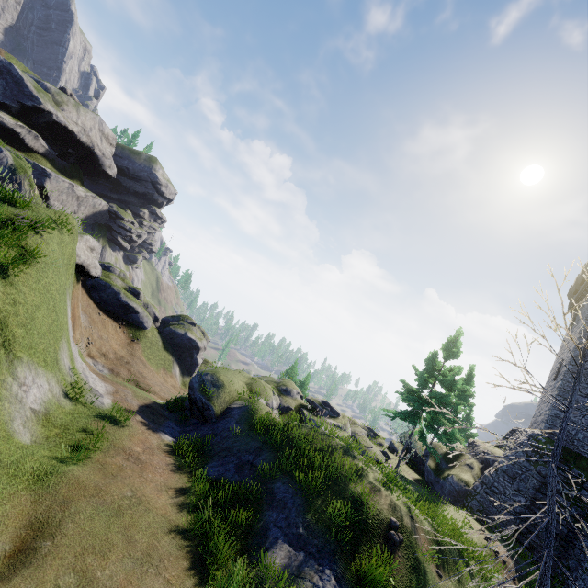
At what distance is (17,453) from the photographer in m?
7.98

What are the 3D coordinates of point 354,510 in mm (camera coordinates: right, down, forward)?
(1922, 6911, 9391)

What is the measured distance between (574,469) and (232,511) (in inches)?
978

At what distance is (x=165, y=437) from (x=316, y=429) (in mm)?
7030

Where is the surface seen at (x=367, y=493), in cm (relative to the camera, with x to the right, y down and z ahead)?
(253, 692, 1018)

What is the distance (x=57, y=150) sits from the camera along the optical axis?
50688 millimetres

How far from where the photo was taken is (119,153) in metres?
63.7

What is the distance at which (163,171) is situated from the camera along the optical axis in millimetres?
71438

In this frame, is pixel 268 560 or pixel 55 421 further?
pixel 55 421

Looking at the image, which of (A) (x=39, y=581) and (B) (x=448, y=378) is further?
(B) (x=448, y=378)

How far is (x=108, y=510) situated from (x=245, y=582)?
13.0 feet

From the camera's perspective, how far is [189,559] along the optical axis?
741 centimetres

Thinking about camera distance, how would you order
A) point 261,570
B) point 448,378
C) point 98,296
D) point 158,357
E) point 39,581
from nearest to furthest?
point 39,581 < point 261,570 < point 448,378 < point 98,296 < point 158,357

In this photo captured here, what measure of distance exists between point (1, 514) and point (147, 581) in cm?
349

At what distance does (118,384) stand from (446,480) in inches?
1012

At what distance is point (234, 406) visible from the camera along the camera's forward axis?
639 inches

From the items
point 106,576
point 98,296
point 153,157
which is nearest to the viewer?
point 106,576

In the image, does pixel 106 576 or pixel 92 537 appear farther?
pixel 92 537

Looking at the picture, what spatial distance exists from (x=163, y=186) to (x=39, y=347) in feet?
226

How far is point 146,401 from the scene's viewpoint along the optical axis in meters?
16.9

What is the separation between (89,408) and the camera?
41.5ft

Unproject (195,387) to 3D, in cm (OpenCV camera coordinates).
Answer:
(-556, 525, 1656)

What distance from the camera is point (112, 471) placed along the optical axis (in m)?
9.56
